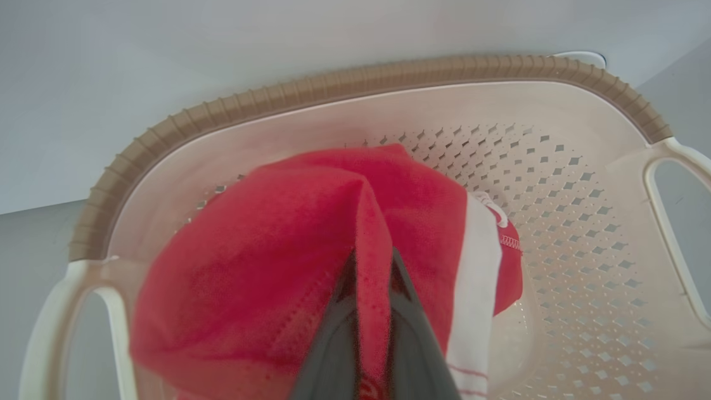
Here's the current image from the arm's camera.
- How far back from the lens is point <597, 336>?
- About 19 cm
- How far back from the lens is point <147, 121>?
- About 23 cm
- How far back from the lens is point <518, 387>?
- About 22 cm
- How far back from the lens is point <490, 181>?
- About 25 cm
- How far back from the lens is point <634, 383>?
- About 17 cm
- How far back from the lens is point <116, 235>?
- About 14 cm
